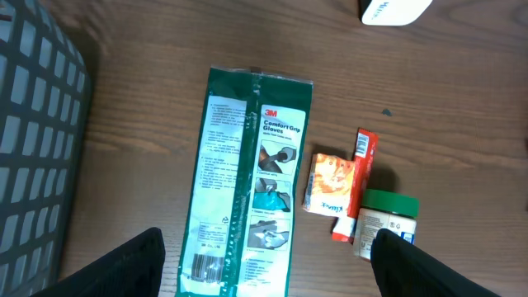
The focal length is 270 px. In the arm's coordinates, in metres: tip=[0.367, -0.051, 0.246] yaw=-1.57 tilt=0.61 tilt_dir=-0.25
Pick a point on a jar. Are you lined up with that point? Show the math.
Jar: pixel (389, 209)
Where the gripper would land, going straight down: (230, 202)
Offset right in the image ≈ 0.180 m
Offset up in the image ≈ -0.005 m
Image right, in the arm's axes = (cos(yaw), sin(yaw)) = (cos(-1.57), sin(-1.57)) = (0.001, -1.000)
Image up, in the arm's axes = (-sin(yaw), cos(yaw)) = (1.000, 0.001)
Move = offset right × image right + offset up × image up = 0.180 × (0.001, -1.000) + (-0.005) × (1.000, 0.001) = (-0.005, -0.180) m
Goal = tip + move = (0.367, -0.051) + (-0.005, -0.180) = (0.362, -0.231) m
Distance to move = √((-0.005)² + (-0.180)²) = 0.180 m
Lined up (within 0.02 m)? 0.180 ≥ 0.02, so no
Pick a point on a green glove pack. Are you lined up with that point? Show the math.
Green glove pack: pixel (235, 259)
Where the gripper would land, going straight down: (230, 202)
Offset right in the image ≈ 0.008 m
Offset up in the image ≈ -0.068 m
Image right, in the arm's axes = (cos(yaw), sin(yaw)) = (cos(-1.57), sin(-1.57)) = (0.001, -1.000)
Image up, in the arm's axes = (-sin(yaw), cos(yaw)) = (1.000, 0.001)
Move = offset right × image right + offset up × image up = 0.008 × (0.001, -1.000) + (-0.068) × (1.000, 0.001) = (-0.068, -0.008) m
Goal = tip + move = (0.367, -0.051) + (-0.068, -0.008) = (0.299, -0.059) m
Distance to move = √((-0.068)² + (-0.008)²) = 0.068 m
Lined up (within 0.02 m)? 0.068 ≥ 0.02, so no
